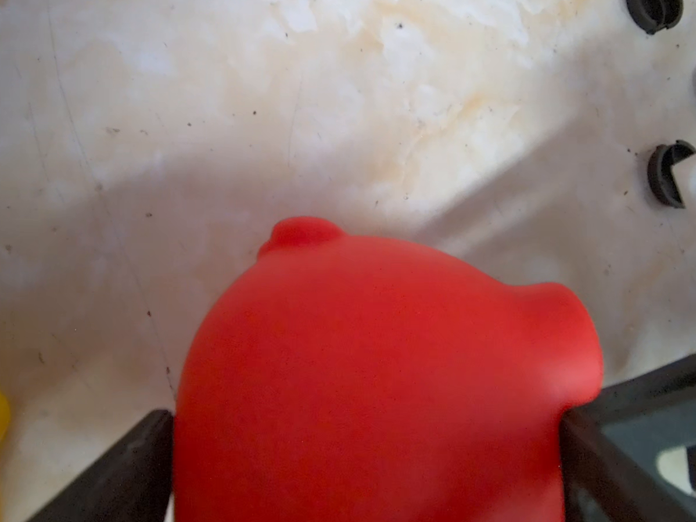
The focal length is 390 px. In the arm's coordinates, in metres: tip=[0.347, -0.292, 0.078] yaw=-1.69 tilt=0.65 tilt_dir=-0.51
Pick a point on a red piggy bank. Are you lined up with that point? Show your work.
Red piggy bank: at (383, 379)
Spot straight below the gripper: (360, 431)
Error right in the picture ≈ -0.002 m
Error up in the picture ≈ 0.018 m
Picture right, in the arm's axes = (cos(yaw), sin(yaw)) = (cos(-1.69), sin(-1.69)) = (-0.119, -0.993)
Picture up, in the arm's axes = (-sin(yaw), cos(yaw)) = (0.993, -0.119)
Move = error right × picture right + error up × picture up = -0.002 × (-0.119, -0.993) + 0.018 × (0.993, -0.119) = (0.018, 0.000) m
Target = tip + move = (0.347, -0.292) + (0.018, 0.000) = (0.365, -0.292) m
Length of the move = √(0.018² + 0.000²) = 0.018 m
Lined up (within 0.02 m)? 0.018 < 0.02, so yes
